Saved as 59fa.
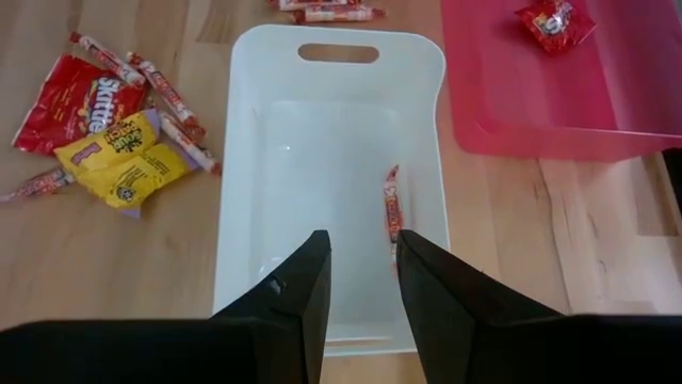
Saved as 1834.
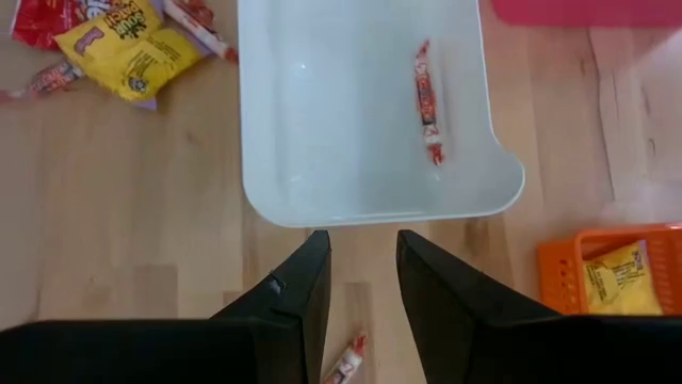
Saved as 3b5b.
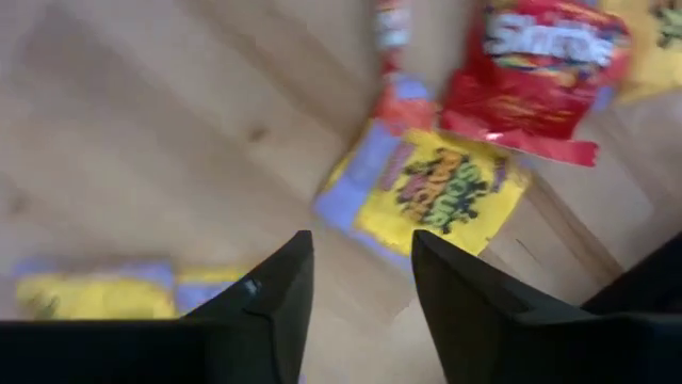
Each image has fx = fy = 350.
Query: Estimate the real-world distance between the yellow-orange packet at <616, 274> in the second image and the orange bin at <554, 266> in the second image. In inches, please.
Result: 1.9
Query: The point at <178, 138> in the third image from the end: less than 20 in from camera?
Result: yep
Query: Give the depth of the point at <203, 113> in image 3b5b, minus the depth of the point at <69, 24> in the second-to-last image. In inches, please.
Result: -3.1
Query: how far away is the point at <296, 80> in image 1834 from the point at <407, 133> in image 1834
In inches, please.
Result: 3.4
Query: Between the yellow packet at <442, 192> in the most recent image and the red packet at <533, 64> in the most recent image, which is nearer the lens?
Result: red packet
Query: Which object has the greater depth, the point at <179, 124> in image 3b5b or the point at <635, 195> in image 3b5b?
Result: point at <635, 195> in image 3b5b
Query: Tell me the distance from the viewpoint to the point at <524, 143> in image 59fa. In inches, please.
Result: 10.8
